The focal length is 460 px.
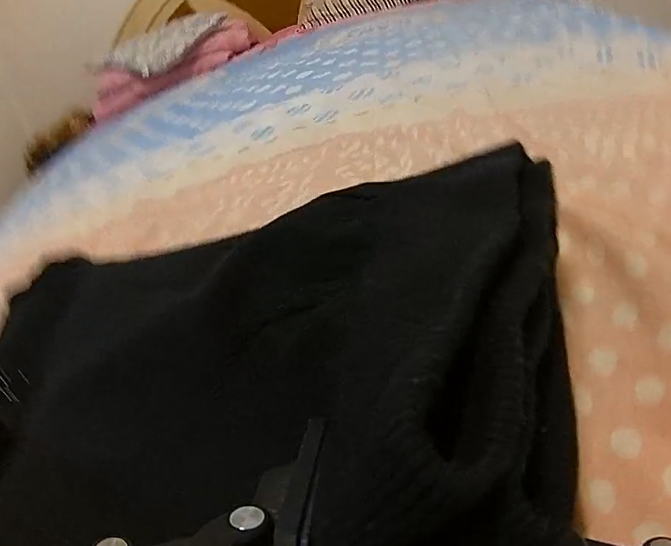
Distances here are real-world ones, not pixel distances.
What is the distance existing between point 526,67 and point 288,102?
0.29 m

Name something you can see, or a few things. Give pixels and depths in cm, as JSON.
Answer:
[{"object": "pants", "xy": [268, 335], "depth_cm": 14.3}]

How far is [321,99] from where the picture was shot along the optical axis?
0.51 metres

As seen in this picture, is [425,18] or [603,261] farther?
[425,18]

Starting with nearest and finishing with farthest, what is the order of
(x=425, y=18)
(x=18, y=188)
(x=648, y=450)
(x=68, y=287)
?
(x=648, y=450) < (x=68, y=287) < (x=425, y=18) < (x=18, y=188)

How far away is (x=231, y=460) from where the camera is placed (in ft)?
0.41

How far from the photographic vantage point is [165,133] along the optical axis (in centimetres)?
70.6

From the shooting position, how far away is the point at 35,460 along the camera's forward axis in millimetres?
146

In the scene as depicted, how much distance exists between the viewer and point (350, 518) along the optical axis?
2.56 inches

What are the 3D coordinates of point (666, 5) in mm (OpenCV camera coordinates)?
(1269, -1127, 1247)

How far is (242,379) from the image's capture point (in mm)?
138

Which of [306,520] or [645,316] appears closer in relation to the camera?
[306,520]

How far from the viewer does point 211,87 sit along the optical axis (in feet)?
3.12

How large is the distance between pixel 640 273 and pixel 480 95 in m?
0.28

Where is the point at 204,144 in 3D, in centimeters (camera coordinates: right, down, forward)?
(-16.2, -15.9, 53.5)

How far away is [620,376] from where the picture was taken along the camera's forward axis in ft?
0.40

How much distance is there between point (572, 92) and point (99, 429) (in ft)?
1.32

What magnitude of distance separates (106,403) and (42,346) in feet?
0.27
